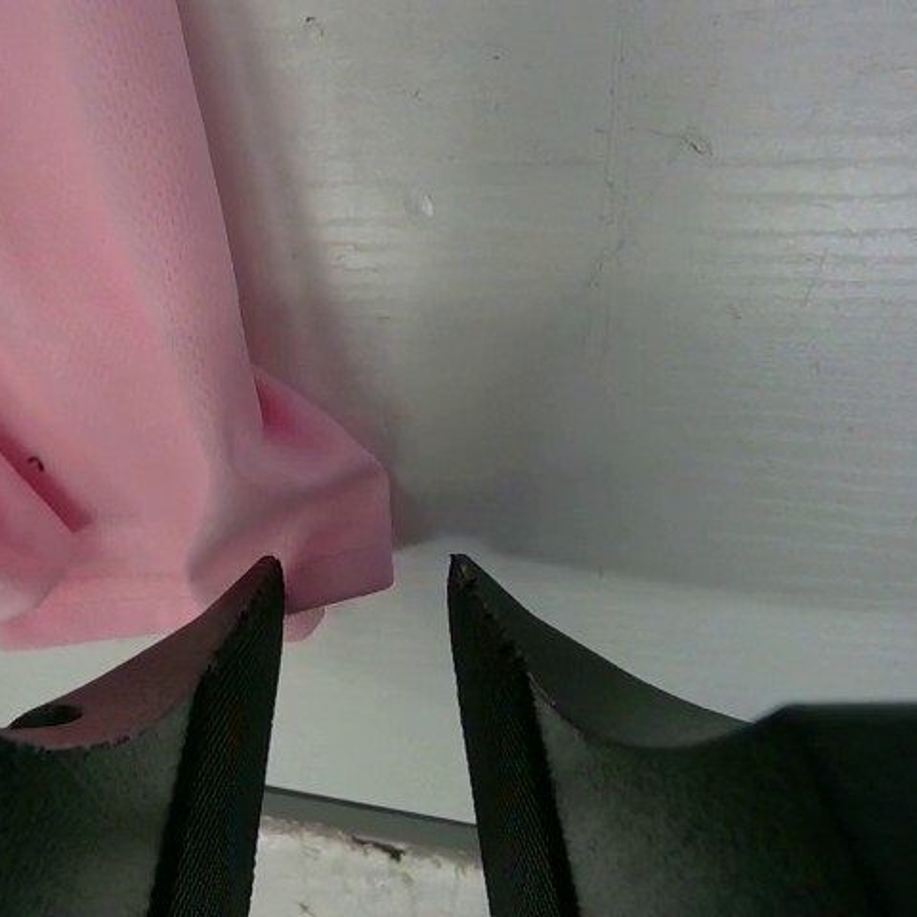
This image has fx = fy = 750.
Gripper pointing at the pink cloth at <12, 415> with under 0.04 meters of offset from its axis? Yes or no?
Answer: no
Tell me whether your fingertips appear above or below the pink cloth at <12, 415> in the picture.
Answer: The fingertips appear below the pink cloth at <12, 415> in the picture.
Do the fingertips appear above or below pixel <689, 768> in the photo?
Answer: The fingertips appear above pixel <689, 768> in the photo.
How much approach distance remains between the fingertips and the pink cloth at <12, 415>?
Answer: I'd say 1.3 inches.
